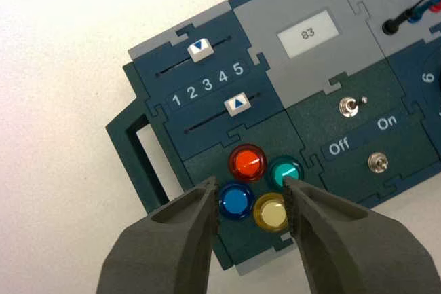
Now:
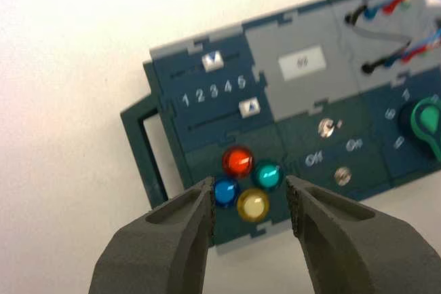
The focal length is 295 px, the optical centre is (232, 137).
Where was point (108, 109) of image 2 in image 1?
[100, 125]
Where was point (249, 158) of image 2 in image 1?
[260, 157]
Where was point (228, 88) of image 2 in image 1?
[224, 79]
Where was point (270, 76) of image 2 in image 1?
[271, 57]
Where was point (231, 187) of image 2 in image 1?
[244, 194]
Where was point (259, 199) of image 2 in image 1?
[279, 205]
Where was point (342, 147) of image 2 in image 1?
[372, 128]
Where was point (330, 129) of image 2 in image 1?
[353, 108]
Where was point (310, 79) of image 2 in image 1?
[320, 51]
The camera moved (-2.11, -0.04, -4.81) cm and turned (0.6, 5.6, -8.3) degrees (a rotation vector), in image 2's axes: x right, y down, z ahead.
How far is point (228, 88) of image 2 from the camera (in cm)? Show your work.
Match in image 1: (224, 79)
Lens distortion: small
Corrected for the turn = (224, 79) rotated by (-0.6, -5.6, 8.3) degrees = (203, 79)
Disparity in x = 203 − 228 = -25 px
Pixels from centre = 203 − 232 = -29 px
Depth = (focal length × move right − pixels from centre × move ahead) ÷ disparity = (295 × (-2.11) − (-29) × (-4.81)) ÷ (-25) = (-622.45 − 139.49) ÷ (-25) = -761.94 ÷ (-25) = 30.5 cm
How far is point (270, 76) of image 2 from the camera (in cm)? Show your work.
Match in image 1: (271, 57)
Lens distortion: small
Corrected for the turn = (271, 57) rotated by (-0.6, -5.6, 8.3) degrees = (253, 65)
Disparity in x = 253 − 270 = -17 px
Pixels from centre = 253 − 232 = 21 px
Depth = (focal length × move right − pixels from centre × move ahead) ÷ disparity = (295 × (-2.11) − 21 × (-4.81)) ÷ (-17) = (-622.45 − (-101.01)) ÷ (-17) = -521.44 ÷ (-17) = 30.7 cm
